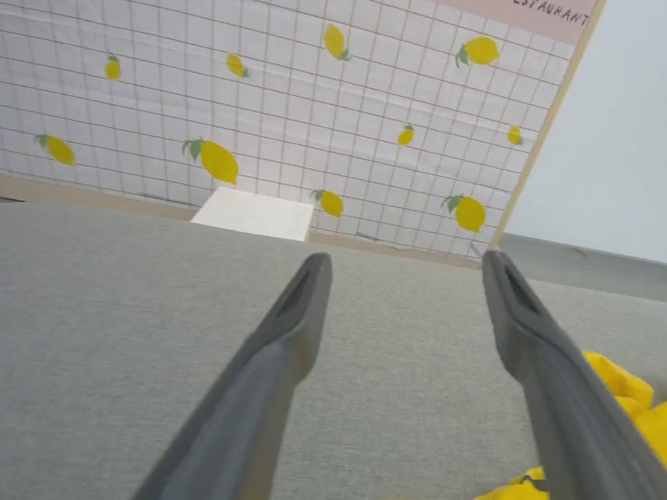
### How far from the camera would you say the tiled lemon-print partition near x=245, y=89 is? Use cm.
I'd say 78.0 cm.

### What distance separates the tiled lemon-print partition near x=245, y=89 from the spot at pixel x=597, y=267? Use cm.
It comes to 120.2 cm.

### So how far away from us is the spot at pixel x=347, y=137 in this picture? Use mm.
Depth: 815 mm.

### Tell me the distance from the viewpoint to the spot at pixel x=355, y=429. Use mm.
Looks like 233 mm.

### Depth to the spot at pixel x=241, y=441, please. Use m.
The depth is 0.064 m.

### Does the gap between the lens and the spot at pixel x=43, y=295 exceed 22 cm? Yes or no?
yes

